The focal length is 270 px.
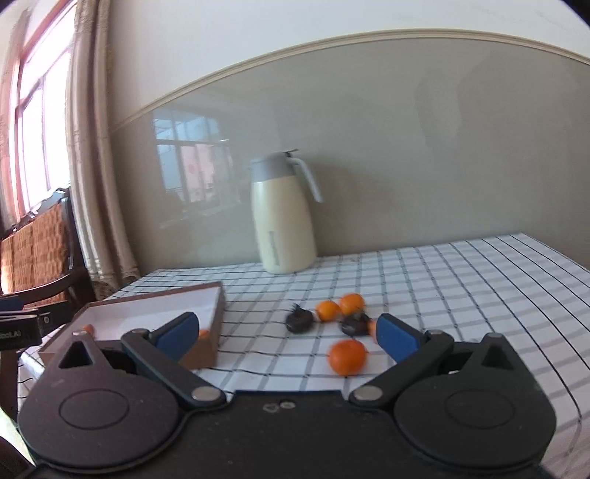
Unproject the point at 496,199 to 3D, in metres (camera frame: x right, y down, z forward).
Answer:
(0.533, -0.129, 0.551)

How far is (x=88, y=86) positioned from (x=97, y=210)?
483 millimetres

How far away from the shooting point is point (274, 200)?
0.590 metres

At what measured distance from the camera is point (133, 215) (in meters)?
0.863

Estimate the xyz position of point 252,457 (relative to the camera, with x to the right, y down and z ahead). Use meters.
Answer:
(-0.007, 0.037, 0.039)

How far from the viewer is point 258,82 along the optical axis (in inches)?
25.11

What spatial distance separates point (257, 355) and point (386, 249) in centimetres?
45.6

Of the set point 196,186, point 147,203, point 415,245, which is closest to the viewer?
point 415,245

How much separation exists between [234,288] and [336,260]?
9.85 inches

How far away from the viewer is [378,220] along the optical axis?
2.156ft

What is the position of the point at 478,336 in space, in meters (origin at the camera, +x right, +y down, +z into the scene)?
(0.236, 0.109, 0.269)

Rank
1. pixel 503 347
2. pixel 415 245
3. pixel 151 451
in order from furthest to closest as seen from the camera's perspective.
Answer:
pixel 415 245 > pixel 503 347 > pixel 151 451

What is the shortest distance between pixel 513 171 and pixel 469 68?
0.966ft

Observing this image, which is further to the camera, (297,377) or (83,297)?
(83,297)

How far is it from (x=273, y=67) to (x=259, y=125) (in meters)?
0.170

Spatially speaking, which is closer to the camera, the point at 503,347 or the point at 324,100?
the point at 503,347

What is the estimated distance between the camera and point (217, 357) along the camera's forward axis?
1.104 ft

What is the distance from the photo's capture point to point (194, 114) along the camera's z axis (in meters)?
0.708

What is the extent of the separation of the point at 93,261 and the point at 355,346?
914 millimetres

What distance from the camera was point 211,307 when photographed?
50.9 cm

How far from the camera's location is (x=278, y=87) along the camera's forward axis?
0.629m

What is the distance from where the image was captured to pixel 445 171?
0.578 meters

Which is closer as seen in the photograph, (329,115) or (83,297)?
(329,115)
